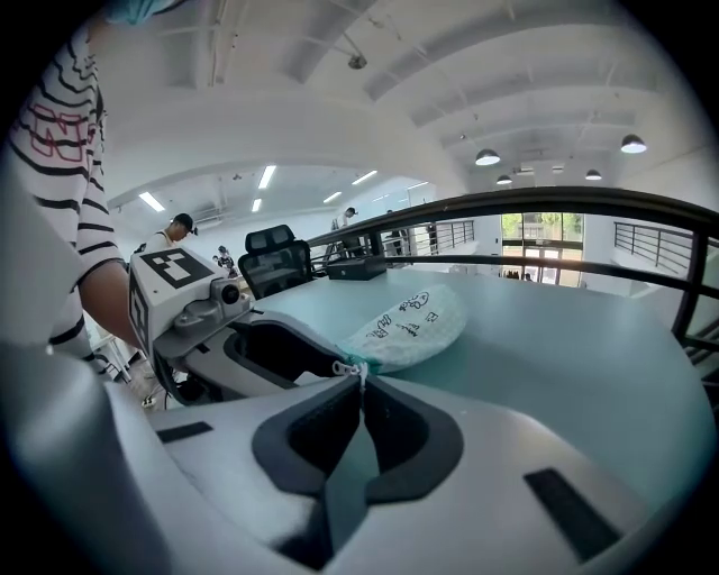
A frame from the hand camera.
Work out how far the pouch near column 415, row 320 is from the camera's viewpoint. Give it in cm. 22
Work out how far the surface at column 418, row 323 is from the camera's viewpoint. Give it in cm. 22
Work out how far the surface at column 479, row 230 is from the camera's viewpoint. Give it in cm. 553
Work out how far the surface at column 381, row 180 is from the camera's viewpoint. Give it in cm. 509
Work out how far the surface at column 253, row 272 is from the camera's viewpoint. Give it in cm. 111
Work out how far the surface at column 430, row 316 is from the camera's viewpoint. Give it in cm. 22
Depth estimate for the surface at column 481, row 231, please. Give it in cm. 549
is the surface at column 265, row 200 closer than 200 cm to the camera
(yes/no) No
